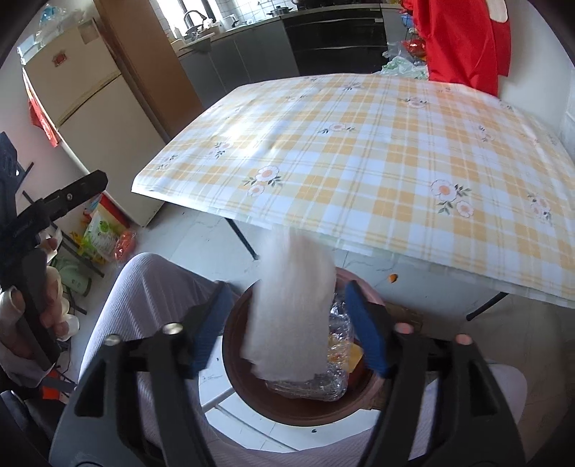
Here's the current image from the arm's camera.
In this photo, of the floor at (157, 239) and the round brown bin at (248, 392), the one closer to the camera is the round brown bin.
Of the point at (133, 82) and the point at (158, 133), the camera is closer to the point at (133, 82).
The camera sees the point at (330, 166) at a depth of 0.315 metres.
Along the camera's viewing axis, the point at (371, 152) is 0.310 metres out.
Between the point at (429, 248) and the point at (131, 103), the one lying at greater depth is the point at (131, 103).
In this image, the depth of the point at (159, 83) is roughly 0.910 metres.
